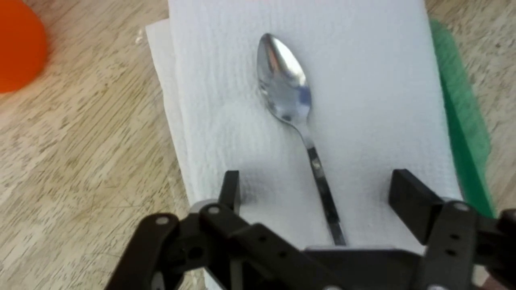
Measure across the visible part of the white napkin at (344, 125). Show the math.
Physical size: about 15.6 cm
Edges: (169, 125), (446, 125)
Apparent size = 446 - 169 = 277 px
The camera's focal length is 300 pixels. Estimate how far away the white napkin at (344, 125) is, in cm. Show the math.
Distance = focal length * physical size / apparent size = 300 * 15.6 / 277 = 16.9 cm
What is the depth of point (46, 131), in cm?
17.5
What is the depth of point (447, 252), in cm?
8.5
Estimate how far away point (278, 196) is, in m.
0.160
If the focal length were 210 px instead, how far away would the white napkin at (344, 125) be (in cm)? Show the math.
Distance = focal length * physical size / apparent size = 210 * 15.6 / 277 = 11.8 cm
